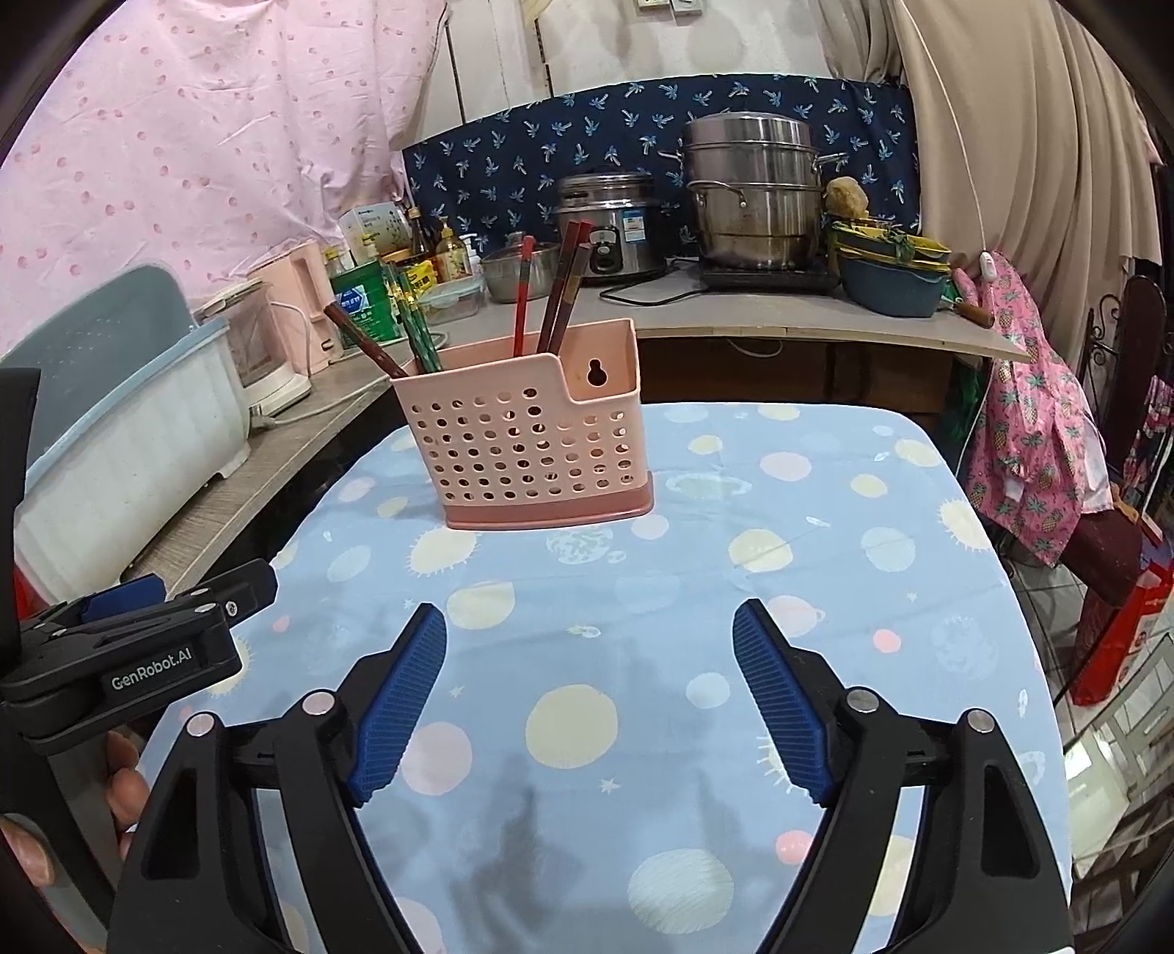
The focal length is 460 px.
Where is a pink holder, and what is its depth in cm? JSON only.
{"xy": [527, 442], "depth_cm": 33.5}
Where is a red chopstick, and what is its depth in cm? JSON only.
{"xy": [527, 243], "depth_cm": 31.6}
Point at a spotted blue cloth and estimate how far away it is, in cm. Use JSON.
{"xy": [593, 789], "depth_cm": 20.0}
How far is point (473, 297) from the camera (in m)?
0.887
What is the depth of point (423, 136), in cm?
102.6
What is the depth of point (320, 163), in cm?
76.0
